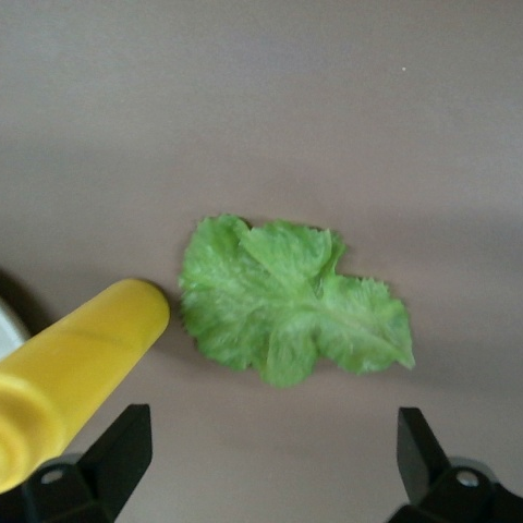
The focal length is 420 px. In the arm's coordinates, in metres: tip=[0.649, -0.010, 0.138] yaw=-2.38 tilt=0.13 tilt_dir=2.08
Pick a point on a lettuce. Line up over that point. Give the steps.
Lettuce: pixel (287, 311)
Going straight down, the gripper lands at: (293, 311)
Error right in the picture ≈ -0.004 m
Error up in the picture ≈ 0.001 m
Picture right, in the arm's axes = (cos(yaw), sin(yaw)) = (cos(-2.38), sin(-2.38)) = (-0.724, -0.690)
Picture up, in the arm's axes = (-sin(yaw), cos(yaw)) = (0.690, -0.724)
Move = error right × picture right + error up × picture up = -0.004 × (-0.724, -0.690) + 0.001 × (0.690, -0.724) = (0.004, 0.002) m
New position = tip + move = (0.649, -0.010) + (0.004, 0.002) = (0.653, -0.008) m
Distance to move = √(0.004² + 0.002²) = 0.004 m
Already lined up (within 0.02 m)? 0.004 < 0.02, so yes
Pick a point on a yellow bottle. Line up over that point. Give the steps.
Yellow bottle: pixel (58, 376)
Going straight down, the gripper lands at: (293, 311)
Error right in the picture ≈ -0.092 m
Error up in the picture ≈ 0.011 m (measured parallel to the ground, though from here the point appears below the landing spot)
Picture right, in the arm's axes = (cos(yaw), sin(yaw)) = (cos(-2.38), sin(-2.38)) = (-0.724, -0.690)
Picture up, in the arm's axes = (-sin(yaw), cos(yaw)) = (0.690, -0.724)
Move = error right × picture right + error up × picture up = -0.092 × (-0.724, -0.690) + 0.011 × (0.690, -0.724) = (0.074, 0.056) m
New position = tip + move = (0.649, -0.010) + (0.074, 0.056) = (0.723, 0.046) m
Distance to move = √(0.074² + 0.056²) = 0.093 m
Already lined up (within 0.02 m)? 0.093 ≥ 0.02, so no
